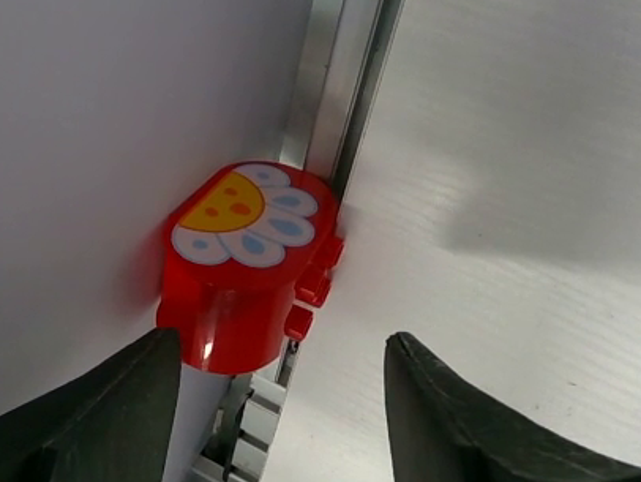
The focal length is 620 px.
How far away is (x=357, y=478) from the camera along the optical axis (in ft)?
0.765

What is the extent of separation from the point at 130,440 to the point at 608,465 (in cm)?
7.7

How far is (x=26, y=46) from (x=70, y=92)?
1.4 centimetres

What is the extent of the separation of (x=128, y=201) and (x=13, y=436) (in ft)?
0.219

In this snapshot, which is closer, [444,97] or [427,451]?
[427,451]

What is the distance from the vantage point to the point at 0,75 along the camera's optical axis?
8.9 cm

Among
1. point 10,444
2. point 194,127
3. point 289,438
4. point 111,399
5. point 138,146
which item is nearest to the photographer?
point 10,444

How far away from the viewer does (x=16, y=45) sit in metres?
0.090

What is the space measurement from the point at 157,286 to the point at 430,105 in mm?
87

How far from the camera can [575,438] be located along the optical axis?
7.21 inches

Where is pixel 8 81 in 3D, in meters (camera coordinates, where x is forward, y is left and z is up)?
(0.091, 0.046, 0.024)

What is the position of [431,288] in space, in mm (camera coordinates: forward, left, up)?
(179, -32, -14)

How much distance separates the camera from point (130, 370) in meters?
0.111

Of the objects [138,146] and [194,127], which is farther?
[194,127]

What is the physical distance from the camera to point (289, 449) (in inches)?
9.47

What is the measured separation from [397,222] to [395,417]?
61 millimetres

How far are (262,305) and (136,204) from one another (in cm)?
3.8

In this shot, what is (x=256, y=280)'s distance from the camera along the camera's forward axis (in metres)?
0.149

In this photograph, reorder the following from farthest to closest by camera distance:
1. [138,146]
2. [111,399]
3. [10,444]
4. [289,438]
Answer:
1. [289,438]
2. [138,146]
3. [111,399]
4. [10,444]

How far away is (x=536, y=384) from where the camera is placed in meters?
0.180

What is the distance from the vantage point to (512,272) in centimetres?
16.6

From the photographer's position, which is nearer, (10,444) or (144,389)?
(10,444)

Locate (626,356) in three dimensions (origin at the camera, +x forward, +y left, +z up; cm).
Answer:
(16.4, -8.1, -3.1)
